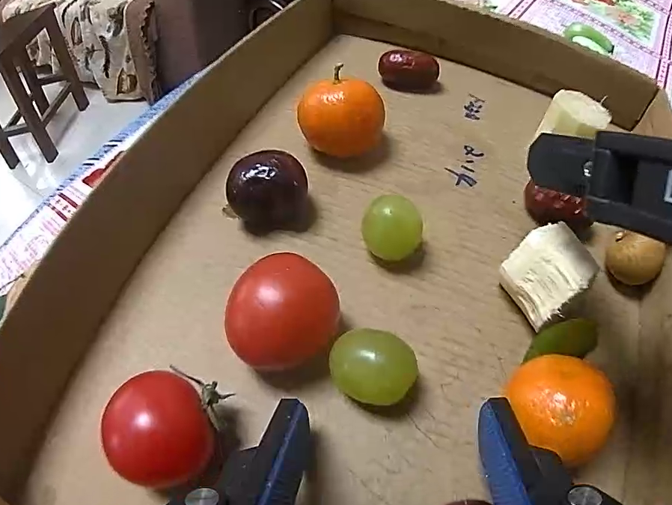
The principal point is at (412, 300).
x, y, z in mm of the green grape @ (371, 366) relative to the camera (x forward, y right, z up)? (127, -6, -21)
